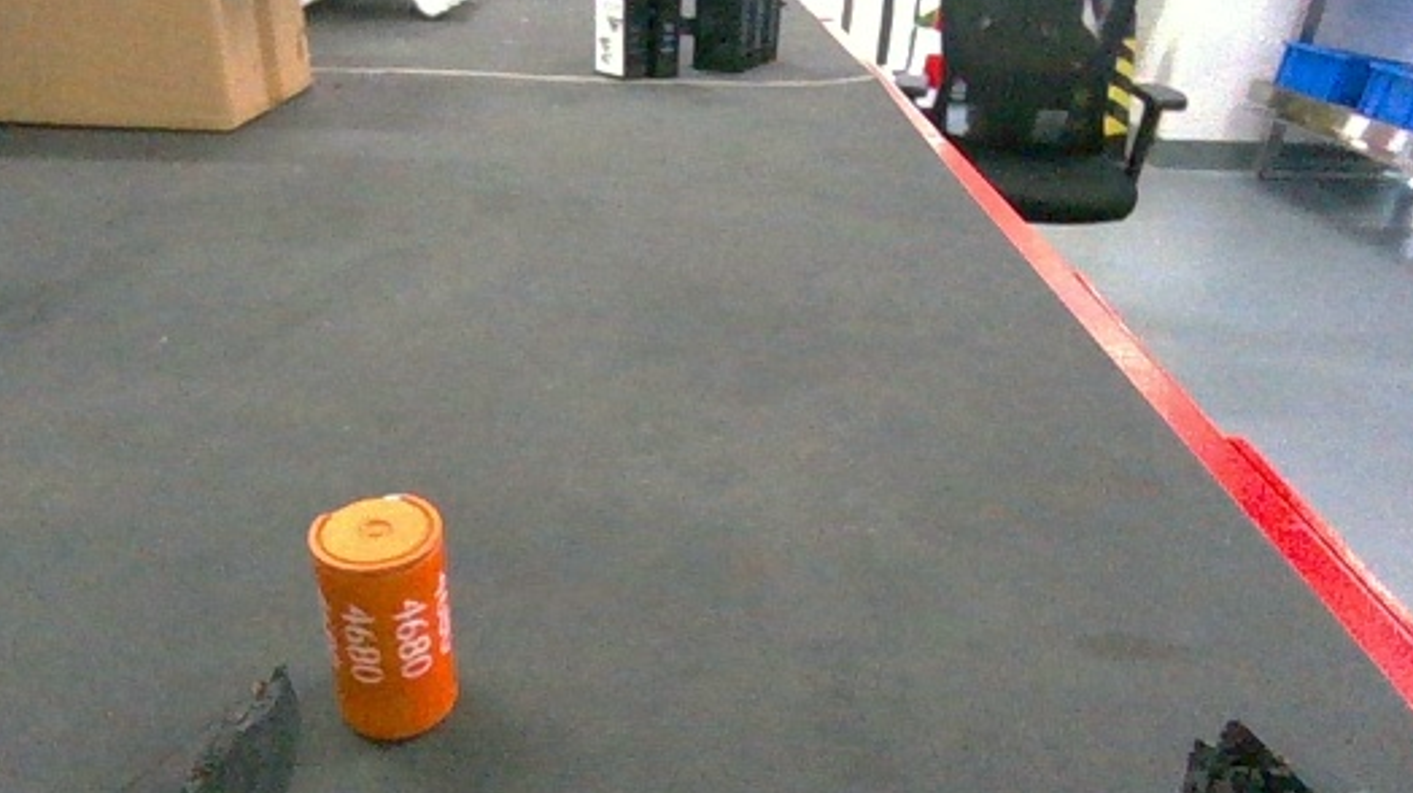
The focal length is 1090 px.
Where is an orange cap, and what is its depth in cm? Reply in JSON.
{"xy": [386, 616], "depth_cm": 36.5}
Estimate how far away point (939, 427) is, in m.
0.624
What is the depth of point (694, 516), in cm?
53.4
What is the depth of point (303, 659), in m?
0.434
